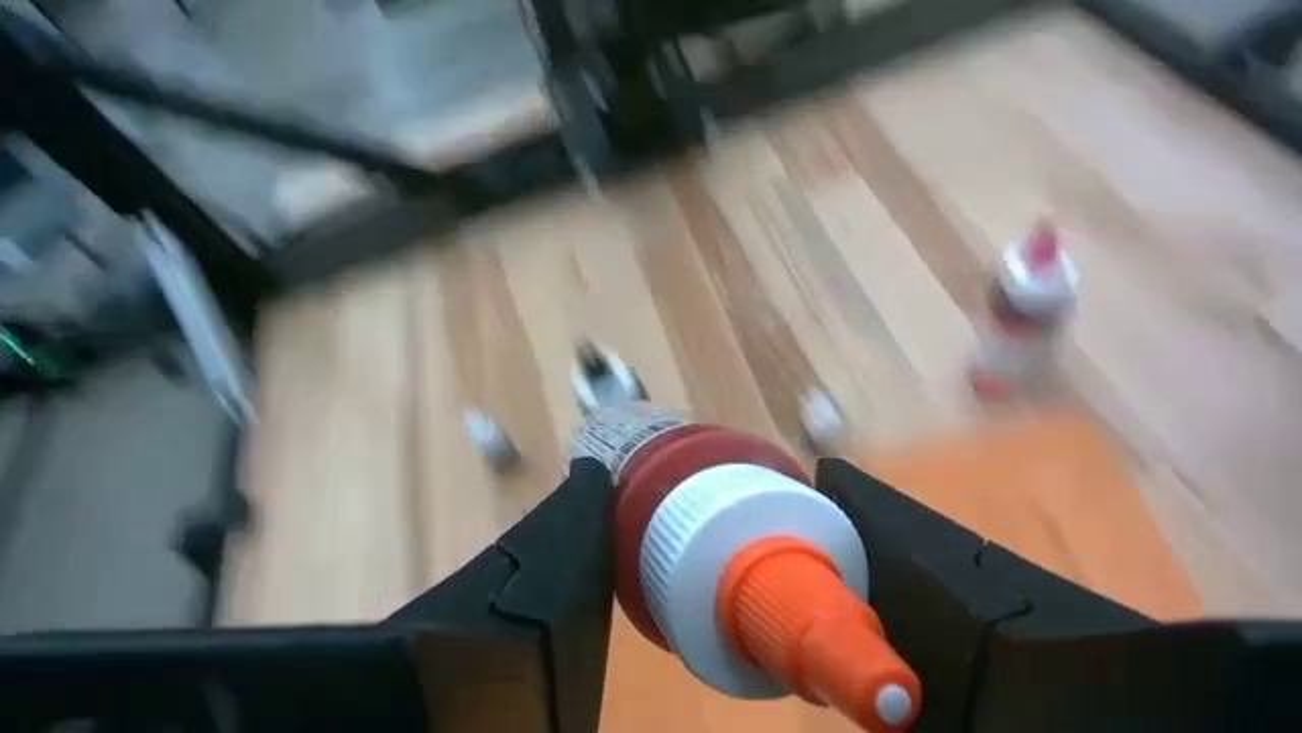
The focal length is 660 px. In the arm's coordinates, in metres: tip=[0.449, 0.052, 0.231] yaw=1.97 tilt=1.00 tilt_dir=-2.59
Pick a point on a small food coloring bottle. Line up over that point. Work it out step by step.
Small food coloring bottle: at (737, 567)
Spot straight below the gripper: (717, 482)
Gap right in the picture: about 0.005 m
Gap up in the picture: about -0.023 m
Picture right, in the arm's axes = (cos(yaw), sin(yaw)) = (cos(1.97), sin(1.97)) = (-0.389, 0.921)
Picture up, in the arm's axes = (-sin(yaw), cos(yaw)) = (-0.921, -0.389)
Move = gap right * picture right + gap up * picture up = 0.005 * (-0.389, 0.921) + (-0.023) * (-0.921, -0.389) = (0.019, 0.014) m
New position = tip + move = (0.449, 0.052) + (0.019, 0.014) = (0.468, 0.066) m
Distance to move = sqrt(0.019^2 + 0.014^2) = 0.024 m
Lined up already (within 0.02 m)? 0.024 >= 0.02, so no
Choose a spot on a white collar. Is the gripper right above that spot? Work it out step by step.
White collar: at (649, 534)
Spot straight below the gripper: (717, 482)
Gap right in the picture: about -0.008 m
Gap up in the picture: about -0.015 m
Picture right, in the arm's axes = (cos(yaw), sin(yaw)) = (cos(1.97), sin(1.97)) = (-0.389, 0.921)
Picture up, in the arm's axes = (-sin(yaw), cos(yaw)) = (-0.921, -0.389)
Move = gap right * picture right + gap up * picture up = -0.008 * (-0.389, 0.921) + (-0.015) * (-0.921, -0.389) = (0.017, -0.002) m
New position = tip + move = (0.449, 0.052) + (0.017, -0.002) = (0.466, 0.050) m
Distance to move = sqrt(0.017^2 + (-0.002)^2) = 0.017 m
Lined up (within 0.02 m)? 0.017 < 0.02, so yes
